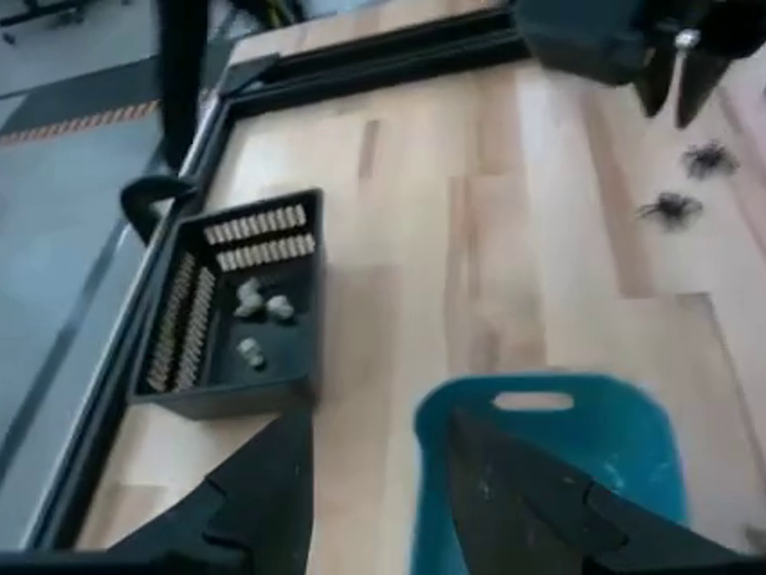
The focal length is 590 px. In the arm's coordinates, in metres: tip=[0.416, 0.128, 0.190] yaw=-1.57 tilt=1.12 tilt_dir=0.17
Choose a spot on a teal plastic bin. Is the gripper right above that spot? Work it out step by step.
Teal plastic bin: at (615, 438)
Going straight down, the gripper lands: below the picture
Gap right in the picture ≈ 0.071 m
Gap up in the picture ≈ 0.080 m
Picture right, in the arm's axes = (cos(yaw), sin(yaw)) = (cos(-1.57), sin(-1.57)) = (0.001, -1.000)
Picture up, in the arm's axes = (-sin(yaw), cos(yaw)) = (1.000, 0.001)
Move = gap right × picture right + gap up × picture up = 0.071 × (0.001, -1.000) + 0.080 × (1.000, 0.001) = (0.080, -0.071) m
Goal = tip + move = (0.416, 0.128) + (0.080, -0.071) = (0.496, 0.057) m
Distance to move = √(0.080² + (-0.071)²) = 0.107 m
Lined up (within 0.02 m)? 0.107 ≥ 0.02, so no
